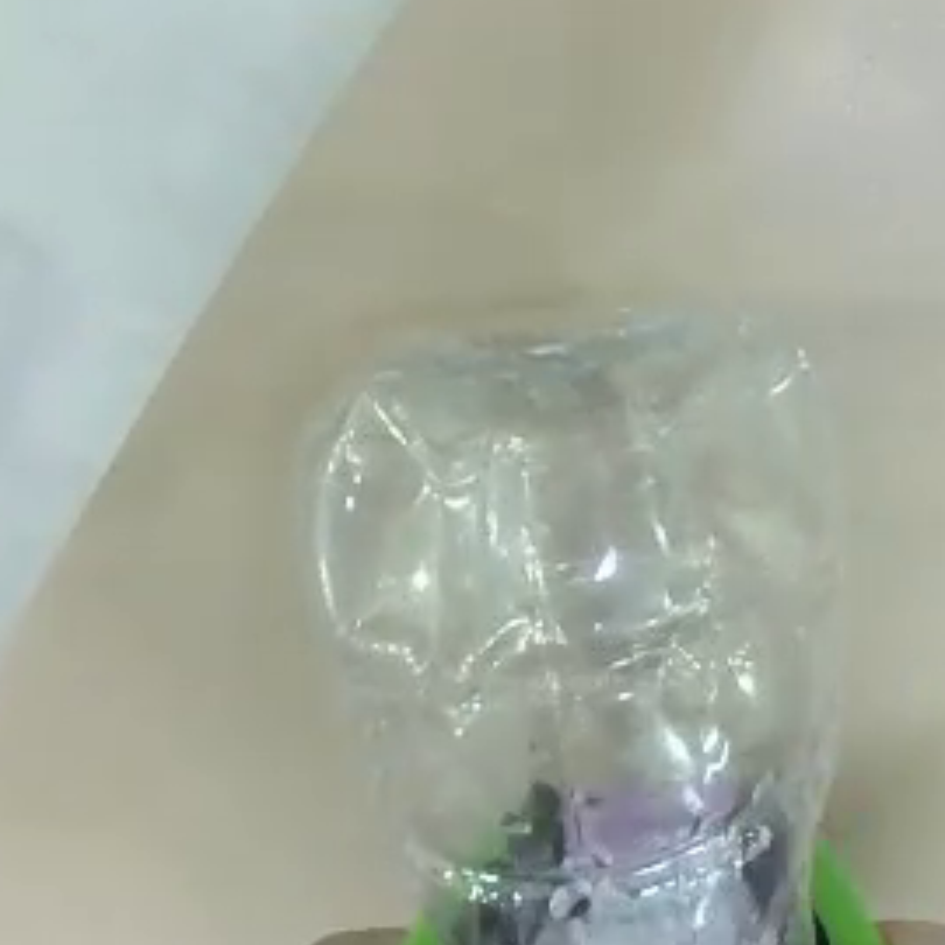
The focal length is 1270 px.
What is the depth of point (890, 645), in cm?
15.1
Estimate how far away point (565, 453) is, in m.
0.13
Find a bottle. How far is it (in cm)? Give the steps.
Position in the image: (575, 530)
Opposite edges: (392, 809), (819, 799)
Apparent size = √((819 - 392)² + (809 - 799)²) = 427 px
True size ≈ 4.4 cm
Distance from the camera = focal length · true size / apparent size = 1270 · 4.4 / 427 = 13.1 cm
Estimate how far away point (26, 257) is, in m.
1.01
